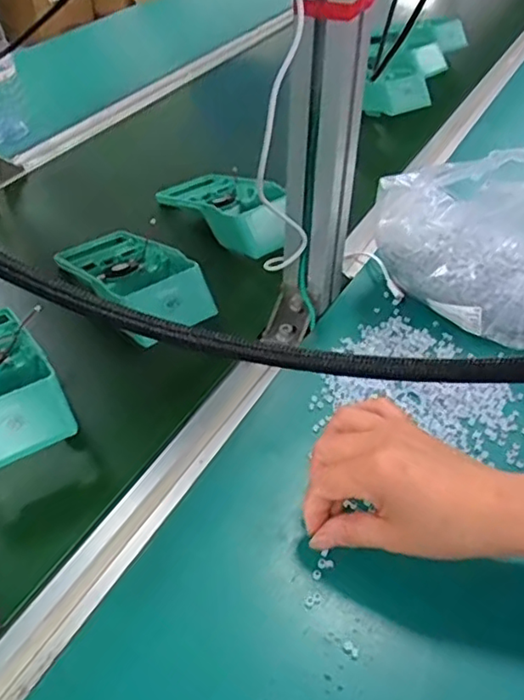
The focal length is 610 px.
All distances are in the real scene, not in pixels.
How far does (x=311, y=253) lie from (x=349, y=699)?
0.329 metres

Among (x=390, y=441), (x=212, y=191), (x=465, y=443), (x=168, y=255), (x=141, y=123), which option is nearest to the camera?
(x=390, y=441)

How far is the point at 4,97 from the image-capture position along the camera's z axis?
0.832 metres

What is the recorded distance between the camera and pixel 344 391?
495 mm

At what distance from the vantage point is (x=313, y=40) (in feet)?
1.335

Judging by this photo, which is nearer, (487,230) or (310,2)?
(310,2)

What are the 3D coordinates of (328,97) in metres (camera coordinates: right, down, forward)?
(0.046, -0.175, 0.428)

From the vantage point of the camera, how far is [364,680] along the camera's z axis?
0.342 metres

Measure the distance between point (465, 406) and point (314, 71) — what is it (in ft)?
0.901

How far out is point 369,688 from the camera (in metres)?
0.339

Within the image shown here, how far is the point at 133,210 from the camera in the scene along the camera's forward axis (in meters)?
0.945

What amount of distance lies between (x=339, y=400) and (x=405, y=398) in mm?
54

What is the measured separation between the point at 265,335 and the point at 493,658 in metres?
0.304

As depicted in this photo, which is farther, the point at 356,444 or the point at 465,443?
the point at 465,443

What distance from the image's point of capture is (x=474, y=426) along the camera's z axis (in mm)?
477

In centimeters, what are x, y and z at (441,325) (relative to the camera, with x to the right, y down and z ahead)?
(16.4, -2.2, 55.9)

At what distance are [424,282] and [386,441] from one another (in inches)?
9.20

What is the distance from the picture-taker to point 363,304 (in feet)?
1.904

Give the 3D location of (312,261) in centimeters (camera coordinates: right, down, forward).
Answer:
(4.3, -7.5, 52.2)

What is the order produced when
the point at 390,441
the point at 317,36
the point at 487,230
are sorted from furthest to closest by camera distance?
the point at 487,230
the point at 317,36
the point at 390,441

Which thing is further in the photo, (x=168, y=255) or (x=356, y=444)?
(x=168, y=255)

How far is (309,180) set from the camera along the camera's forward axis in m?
0.476

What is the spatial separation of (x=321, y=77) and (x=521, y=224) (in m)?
0.218
